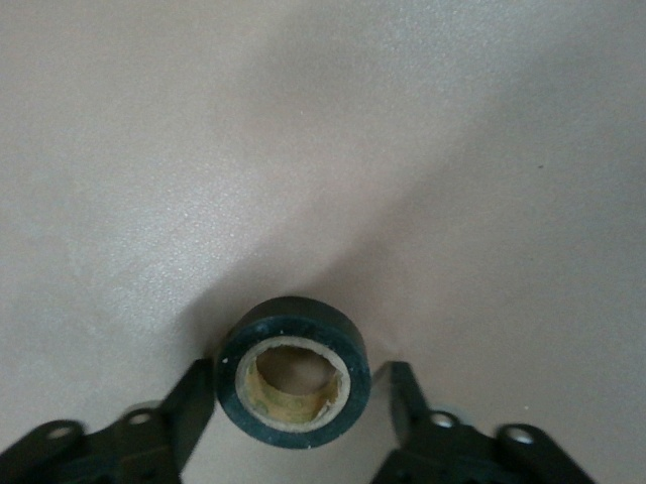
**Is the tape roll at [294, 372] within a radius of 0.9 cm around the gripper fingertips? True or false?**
False

